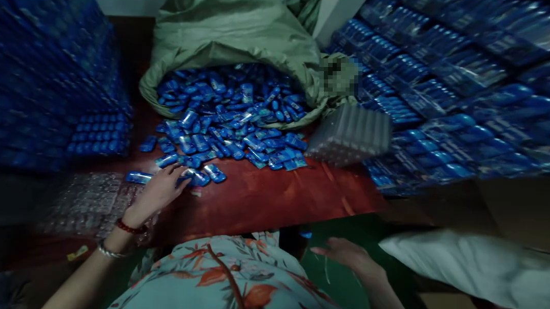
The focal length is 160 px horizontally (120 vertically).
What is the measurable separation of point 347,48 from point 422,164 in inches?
21.58

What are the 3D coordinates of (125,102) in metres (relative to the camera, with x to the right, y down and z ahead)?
(-0.439, -0.209, 0.377)

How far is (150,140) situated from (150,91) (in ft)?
0.608

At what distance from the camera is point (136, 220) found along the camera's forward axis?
219 mm

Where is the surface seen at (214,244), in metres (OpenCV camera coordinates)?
(-0.114, 0.227, 0.291)

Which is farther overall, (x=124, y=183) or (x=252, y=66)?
(x=252, y=66)

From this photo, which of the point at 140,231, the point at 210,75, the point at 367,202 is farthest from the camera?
the point at 367,202

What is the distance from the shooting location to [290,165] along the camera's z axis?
502 mm

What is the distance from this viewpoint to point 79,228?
25.2cm

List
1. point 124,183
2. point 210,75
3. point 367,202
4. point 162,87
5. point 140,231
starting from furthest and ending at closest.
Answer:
1. point 367,202
2. point 210,75
3. point 162,87
4. point 124,183
5. point 140,231

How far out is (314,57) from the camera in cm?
50.8

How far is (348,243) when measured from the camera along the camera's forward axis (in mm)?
413

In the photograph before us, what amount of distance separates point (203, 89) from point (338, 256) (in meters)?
0.616

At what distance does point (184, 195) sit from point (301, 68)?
1.692ft

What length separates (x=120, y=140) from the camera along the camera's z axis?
1.108 feet

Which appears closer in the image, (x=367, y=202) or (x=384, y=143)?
(x=384, y=143)

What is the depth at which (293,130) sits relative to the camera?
0.555m

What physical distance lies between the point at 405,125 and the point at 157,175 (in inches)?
24.26

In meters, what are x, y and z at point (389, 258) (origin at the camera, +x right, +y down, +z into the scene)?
(0.659, 0.844, 1.239)

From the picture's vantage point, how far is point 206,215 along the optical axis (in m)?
0.377

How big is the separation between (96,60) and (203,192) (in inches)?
19.40

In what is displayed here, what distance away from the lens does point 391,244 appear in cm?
118.3

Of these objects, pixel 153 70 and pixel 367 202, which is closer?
pixel 153 70
